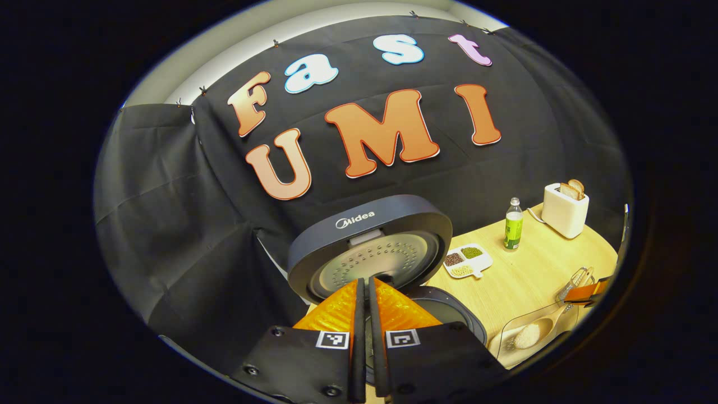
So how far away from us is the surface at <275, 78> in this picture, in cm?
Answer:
54.5 cm
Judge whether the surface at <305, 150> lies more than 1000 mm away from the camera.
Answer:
no
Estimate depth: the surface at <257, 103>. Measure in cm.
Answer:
60.1 cm
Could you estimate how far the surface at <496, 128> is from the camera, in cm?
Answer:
49.4 cm
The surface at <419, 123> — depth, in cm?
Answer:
54.1 cm
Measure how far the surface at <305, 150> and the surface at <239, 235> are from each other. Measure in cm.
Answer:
60.5 cm
